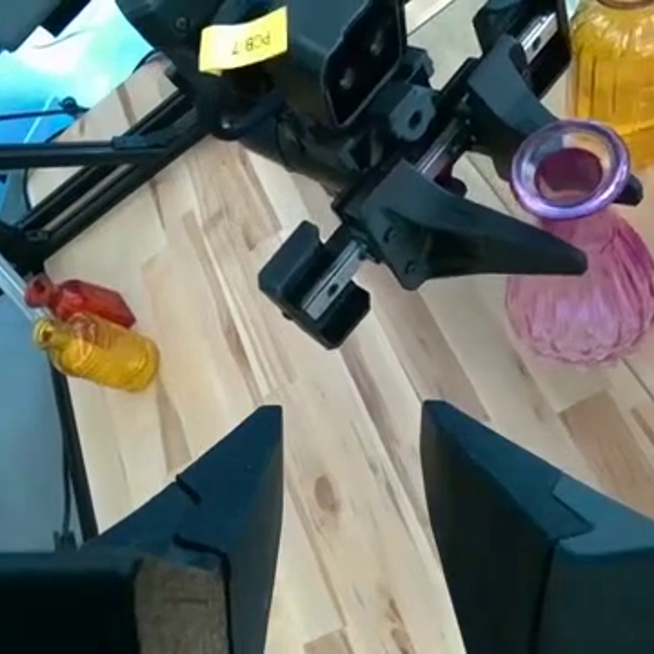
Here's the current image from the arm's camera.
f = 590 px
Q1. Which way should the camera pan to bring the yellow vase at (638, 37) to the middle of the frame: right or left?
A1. right

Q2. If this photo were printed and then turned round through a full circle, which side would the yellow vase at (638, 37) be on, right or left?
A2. right

